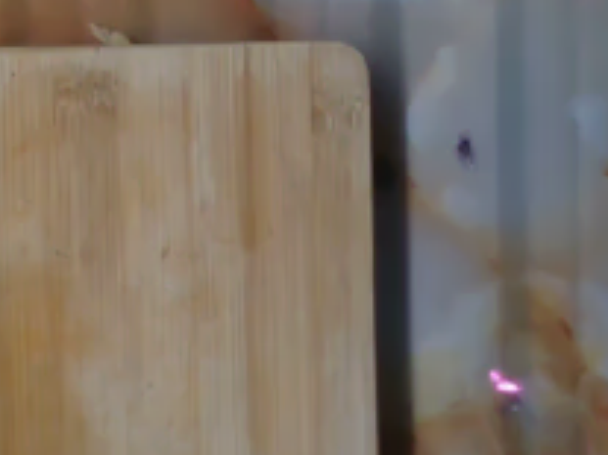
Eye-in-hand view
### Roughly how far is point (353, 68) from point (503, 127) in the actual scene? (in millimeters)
57 millimeters

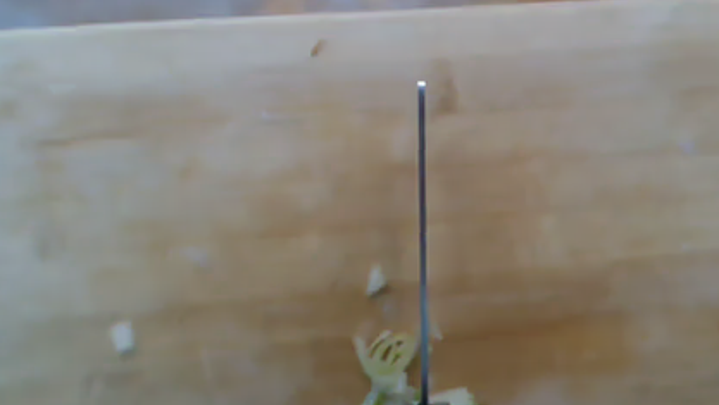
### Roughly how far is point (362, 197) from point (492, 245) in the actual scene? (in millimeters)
51 millimeters

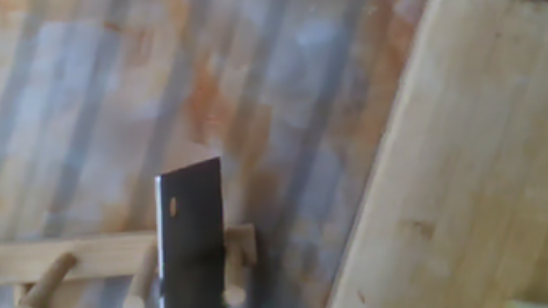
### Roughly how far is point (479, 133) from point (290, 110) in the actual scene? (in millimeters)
101 millimeters

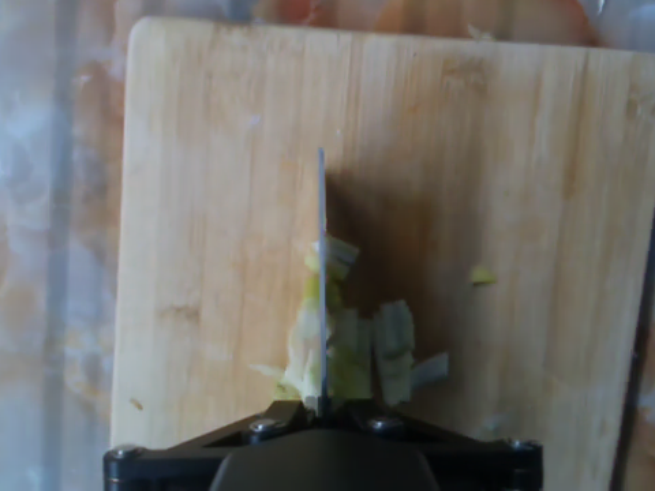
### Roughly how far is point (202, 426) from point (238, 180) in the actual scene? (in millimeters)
116 millimeters

